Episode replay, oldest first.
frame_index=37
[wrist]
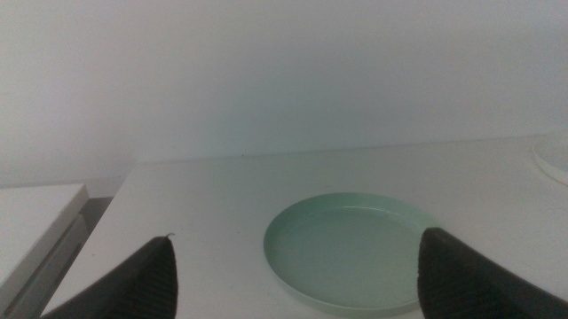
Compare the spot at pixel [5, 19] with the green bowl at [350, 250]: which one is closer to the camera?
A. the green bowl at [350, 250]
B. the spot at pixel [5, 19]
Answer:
A.
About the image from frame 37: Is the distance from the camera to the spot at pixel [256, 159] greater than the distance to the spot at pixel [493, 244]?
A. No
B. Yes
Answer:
B.
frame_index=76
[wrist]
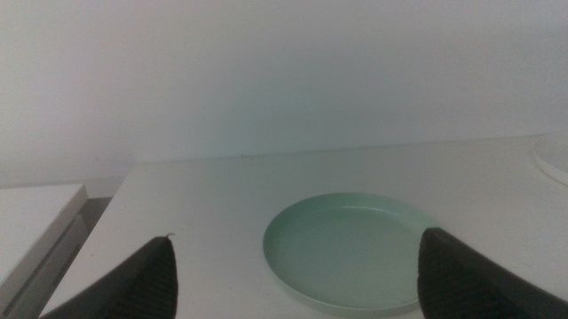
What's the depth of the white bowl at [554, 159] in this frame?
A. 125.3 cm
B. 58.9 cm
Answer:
B.
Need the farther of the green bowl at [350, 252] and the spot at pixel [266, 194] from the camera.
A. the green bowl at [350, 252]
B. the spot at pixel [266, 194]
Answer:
B.
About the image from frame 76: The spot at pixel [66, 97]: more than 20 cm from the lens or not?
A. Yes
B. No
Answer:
A.
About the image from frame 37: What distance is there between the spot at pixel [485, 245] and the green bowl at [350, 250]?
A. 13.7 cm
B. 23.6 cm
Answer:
A.
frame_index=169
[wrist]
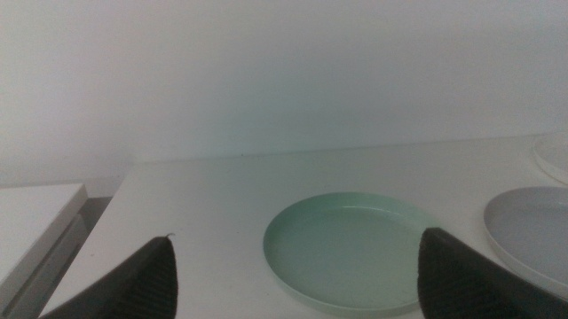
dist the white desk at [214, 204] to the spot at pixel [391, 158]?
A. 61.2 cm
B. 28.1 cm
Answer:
B.
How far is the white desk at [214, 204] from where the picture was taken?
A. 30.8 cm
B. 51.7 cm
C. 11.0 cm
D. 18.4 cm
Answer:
B.
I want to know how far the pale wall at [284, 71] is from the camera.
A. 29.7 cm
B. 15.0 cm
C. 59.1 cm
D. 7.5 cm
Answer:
C.
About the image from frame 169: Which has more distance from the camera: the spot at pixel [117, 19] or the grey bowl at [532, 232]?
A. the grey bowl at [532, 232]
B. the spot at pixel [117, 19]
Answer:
B.
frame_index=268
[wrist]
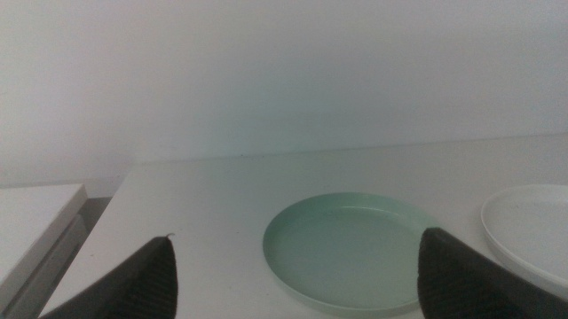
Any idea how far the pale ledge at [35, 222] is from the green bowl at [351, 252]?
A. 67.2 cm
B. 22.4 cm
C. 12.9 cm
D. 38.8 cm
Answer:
D.
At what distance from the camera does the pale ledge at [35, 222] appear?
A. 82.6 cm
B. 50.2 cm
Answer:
B.
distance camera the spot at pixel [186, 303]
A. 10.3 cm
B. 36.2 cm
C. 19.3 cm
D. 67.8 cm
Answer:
B.
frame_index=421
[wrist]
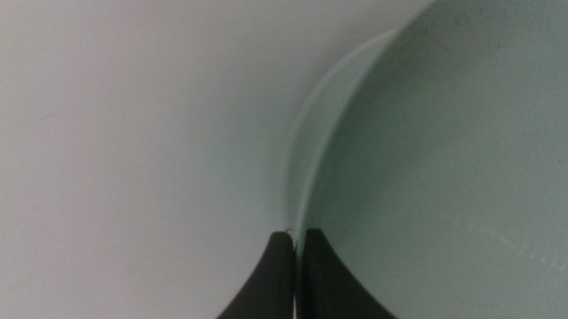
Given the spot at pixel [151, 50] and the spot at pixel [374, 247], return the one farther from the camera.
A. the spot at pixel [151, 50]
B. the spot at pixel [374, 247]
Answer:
A.
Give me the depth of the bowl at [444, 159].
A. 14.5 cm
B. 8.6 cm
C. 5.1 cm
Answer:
A.
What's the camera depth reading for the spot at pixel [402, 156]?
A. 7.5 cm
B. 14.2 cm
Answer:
B.
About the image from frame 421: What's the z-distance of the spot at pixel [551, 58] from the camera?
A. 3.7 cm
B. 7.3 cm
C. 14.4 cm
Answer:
C.
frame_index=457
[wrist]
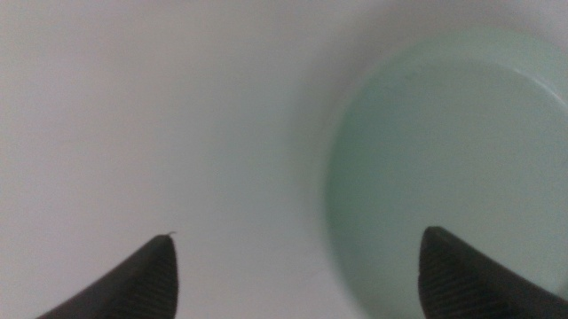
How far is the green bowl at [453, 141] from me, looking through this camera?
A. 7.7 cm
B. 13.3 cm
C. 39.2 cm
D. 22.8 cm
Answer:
D.
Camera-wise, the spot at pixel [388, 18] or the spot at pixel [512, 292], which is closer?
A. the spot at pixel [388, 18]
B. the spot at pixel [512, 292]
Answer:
B.
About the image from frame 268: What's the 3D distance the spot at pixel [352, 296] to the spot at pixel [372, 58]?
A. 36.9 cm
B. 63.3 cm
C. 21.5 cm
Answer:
A.
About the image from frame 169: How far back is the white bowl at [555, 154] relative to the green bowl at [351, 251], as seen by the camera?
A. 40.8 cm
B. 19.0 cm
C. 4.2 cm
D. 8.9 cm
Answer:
B.
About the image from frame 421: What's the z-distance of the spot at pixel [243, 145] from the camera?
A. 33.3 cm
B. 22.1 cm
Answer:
B.
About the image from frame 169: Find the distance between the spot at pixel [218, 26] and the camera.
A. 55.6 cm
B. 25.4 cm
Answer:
A.
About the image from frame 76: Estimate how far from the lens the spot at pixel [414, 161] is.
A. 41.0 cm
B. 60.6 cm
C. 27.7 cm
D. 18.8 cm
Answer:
B.
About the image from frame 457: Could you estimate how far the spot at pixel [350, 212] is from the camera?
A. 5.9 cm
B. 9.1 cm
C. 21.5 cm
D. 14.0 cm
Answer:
C.
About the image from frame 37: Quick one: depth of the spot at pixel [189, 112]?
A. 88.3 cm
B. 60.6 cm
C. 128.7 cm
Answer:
B.
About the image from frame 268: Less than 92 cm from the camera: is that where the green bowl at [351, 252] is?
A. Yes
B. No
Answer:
A.
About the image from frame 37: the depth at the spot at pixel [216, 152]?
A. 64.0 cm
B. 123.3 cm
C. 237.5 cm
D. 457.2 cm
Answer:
A.
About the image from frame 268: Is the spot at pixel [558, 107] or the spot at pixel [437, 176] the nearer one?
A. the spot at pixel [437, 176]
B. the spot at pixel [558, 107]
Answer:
A.
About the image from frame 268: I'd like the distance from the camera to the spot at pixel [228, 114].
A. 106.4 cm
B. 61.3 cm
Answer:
B.
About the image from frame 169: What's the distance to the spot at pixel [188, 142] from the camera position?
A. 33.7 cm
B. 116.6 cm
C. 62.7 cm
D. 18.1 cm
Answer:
C.
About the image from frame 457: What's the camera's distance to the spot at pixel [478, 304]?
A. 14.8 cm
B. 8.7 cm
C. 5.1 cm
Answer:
B.
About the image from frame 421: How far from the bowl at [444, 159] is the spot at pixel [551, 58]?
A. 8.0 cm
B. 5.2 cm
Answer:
B.
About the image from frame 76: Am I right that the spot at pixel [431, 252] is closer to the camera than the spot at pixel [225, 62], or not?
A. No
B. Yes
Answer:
B.
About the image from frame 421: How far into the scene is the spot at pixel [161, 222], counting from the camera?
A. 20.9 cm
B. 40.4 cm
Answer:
A.
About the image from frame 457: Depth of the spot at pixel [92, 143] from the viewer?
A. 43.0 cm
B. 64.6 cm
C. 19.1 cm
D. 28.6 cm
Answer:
C.
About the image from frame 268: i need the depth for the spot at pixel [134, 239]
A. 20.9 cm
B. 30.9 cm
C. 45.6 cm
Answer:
C.
